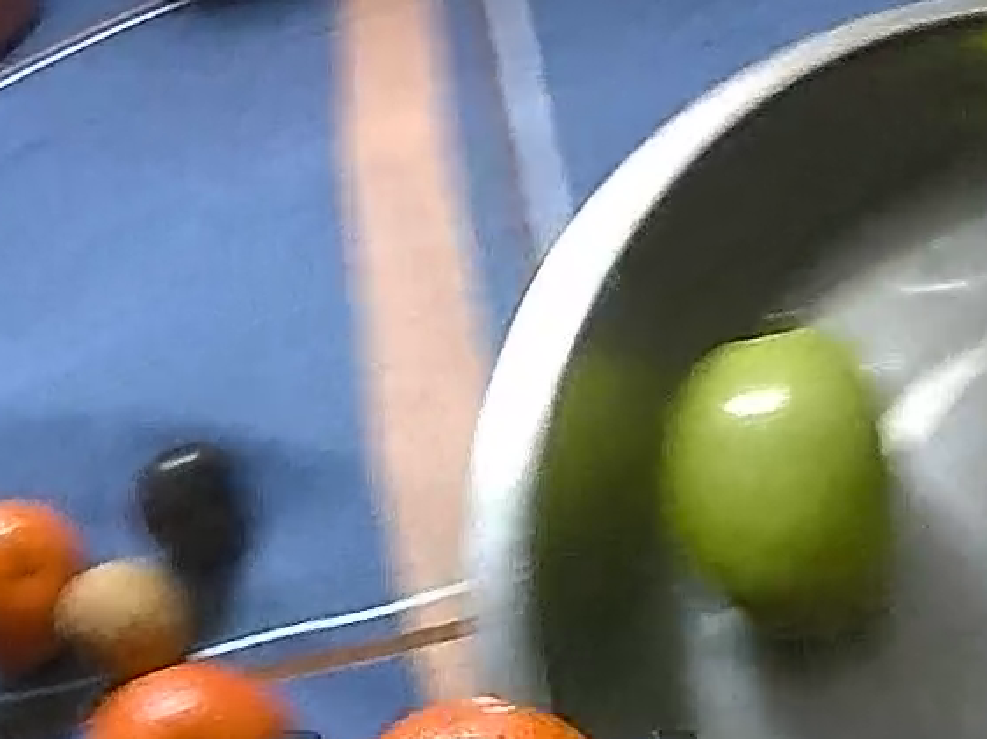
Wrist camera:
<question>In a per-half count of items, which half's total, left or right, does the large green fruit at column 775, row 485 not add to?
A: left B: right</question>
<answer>A: left</answer>
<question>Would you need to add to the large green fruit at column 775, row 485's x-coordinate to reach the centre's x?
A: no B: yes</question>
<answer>A: no</answer>
